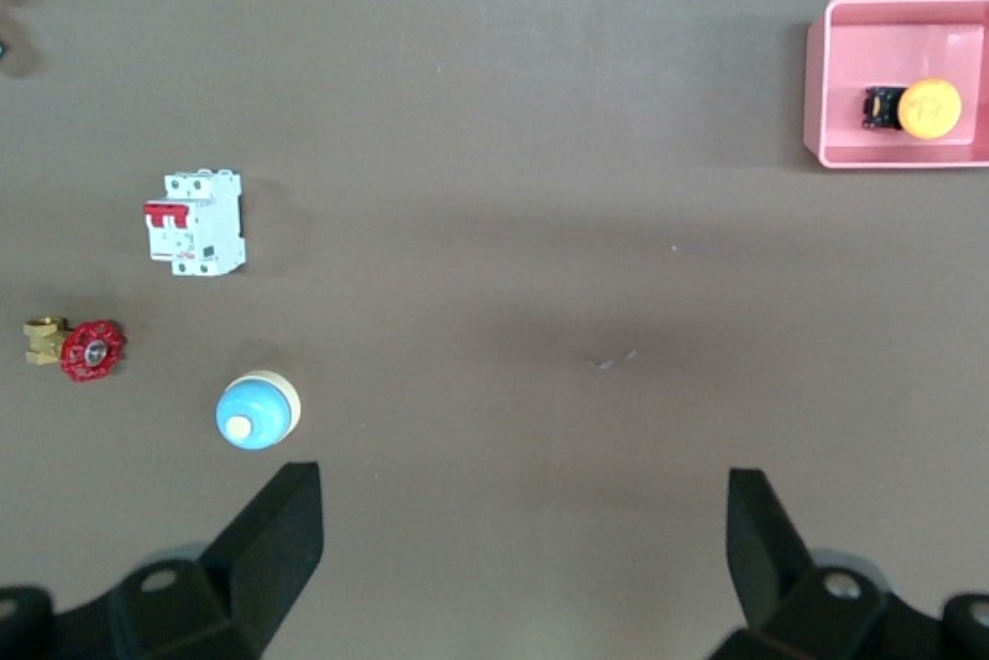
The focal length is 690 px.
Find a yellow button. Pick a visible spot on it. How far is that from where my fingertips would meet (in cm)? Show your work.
Where the fingertips would meet: at (531, 485), depth ≈ 16.4 cm
Yellow button: at (927, 106), depth ≈ 44.1 cm
Ahead = object depth − fingertip depth = 44.1 − 16.4 = 27.7 cm
Right of the fingertips ≈ 23.5 cm
Down from the fingertips ≈ -14.1 cm
Distance = √(ahead² + right² + down²) = √(27.7² + 23.5² + (-14.1)²) = 39.0 cm
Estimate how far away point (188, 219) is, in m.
0.49
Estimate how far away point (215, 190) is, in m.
0.52
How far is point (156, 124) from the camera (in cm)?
55.1
